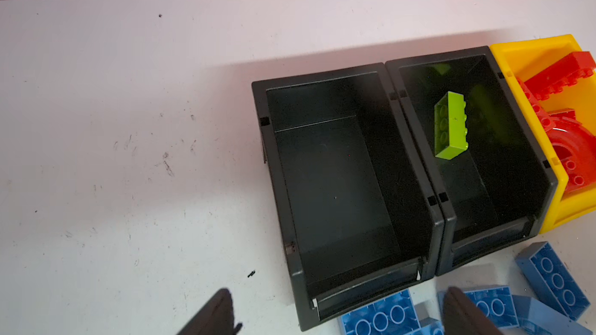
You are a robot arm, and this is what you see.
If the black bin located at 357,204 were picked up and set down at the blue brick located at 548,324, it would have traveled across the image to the right.
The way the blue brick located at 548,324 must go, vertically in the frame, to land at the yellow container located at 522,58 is up.
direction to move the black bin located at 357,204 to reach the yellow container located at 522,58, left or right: right
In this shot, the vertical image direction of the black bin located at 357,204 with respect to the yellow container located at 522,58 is down.
